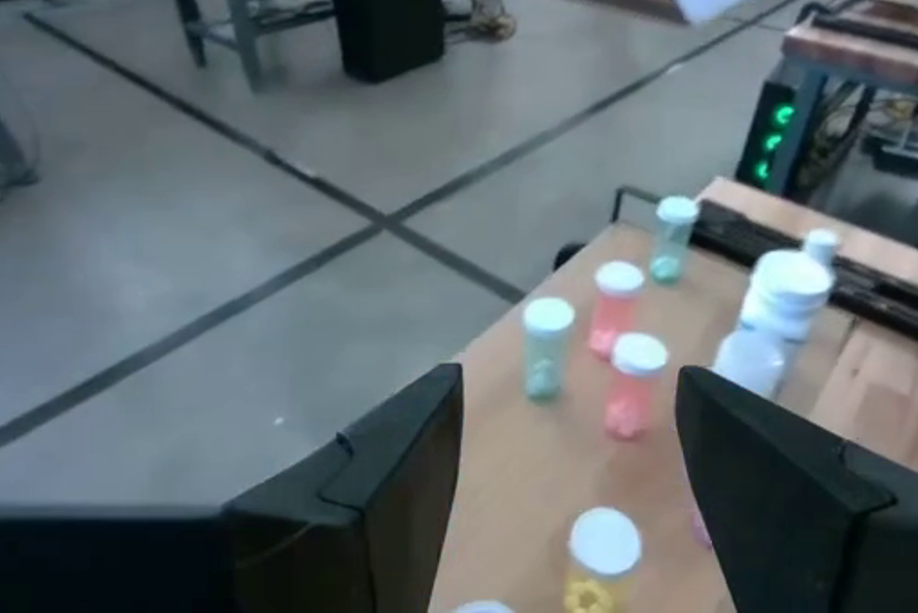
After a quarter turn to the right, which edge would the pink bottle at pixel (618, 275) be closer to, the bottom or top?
bottom
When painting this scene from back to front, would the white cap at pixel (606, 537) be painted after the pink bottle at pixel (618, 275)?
yes
